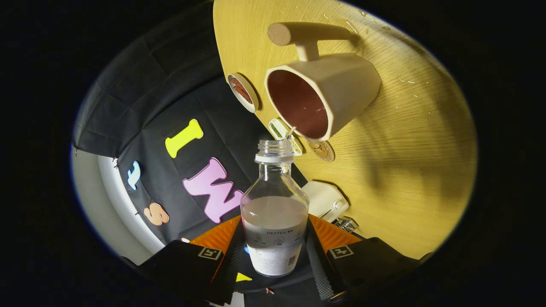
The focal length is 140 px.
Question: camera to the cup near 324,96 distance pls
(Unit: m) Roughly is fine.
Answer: about 0.07m

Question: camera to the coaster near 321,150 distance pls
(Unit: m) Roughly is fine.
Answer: about 0.34m

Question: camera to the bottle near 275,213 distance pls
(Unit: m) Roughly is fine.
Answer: about 0.10m

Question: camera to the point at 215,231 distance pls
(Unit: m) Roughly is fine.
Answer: about 0.10m

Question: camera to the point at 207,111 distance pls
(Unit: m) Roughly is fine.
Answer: about 0.74m

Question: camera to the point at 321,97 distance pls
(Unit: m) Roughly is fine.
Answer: about 0.07m

